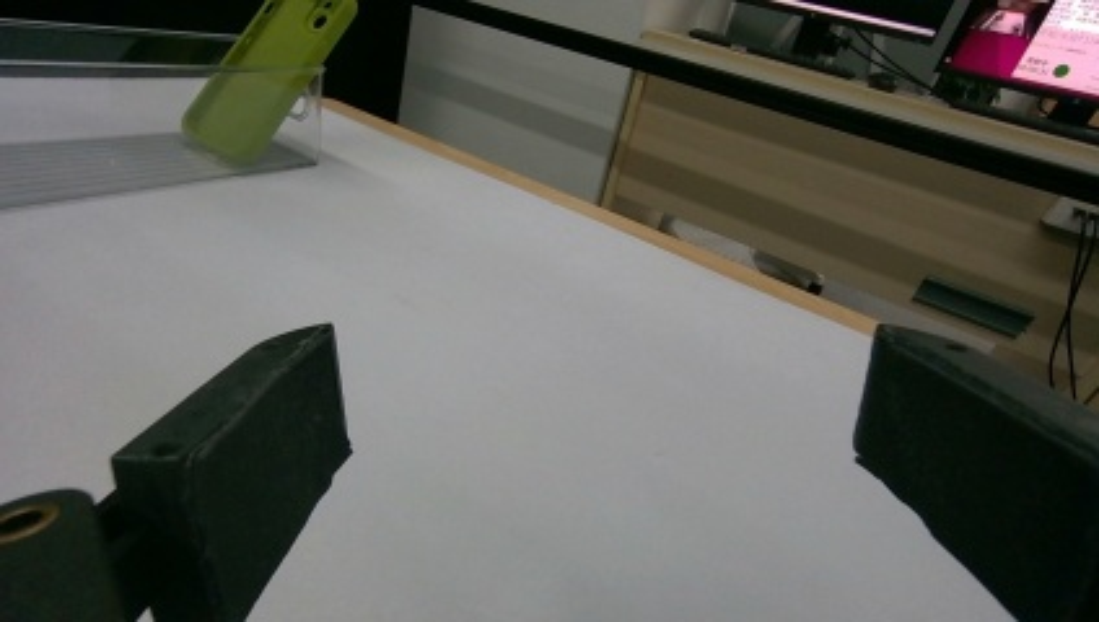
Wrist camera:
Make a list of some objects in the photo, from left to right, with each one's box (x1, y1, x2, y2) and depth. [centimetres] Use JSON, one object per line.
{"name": "clear plastic tray", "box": [0, 21, 321, 207], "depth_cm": 30.2}
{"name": "green phone case", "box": [181, 0, 358, 163], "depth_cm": 37.1}

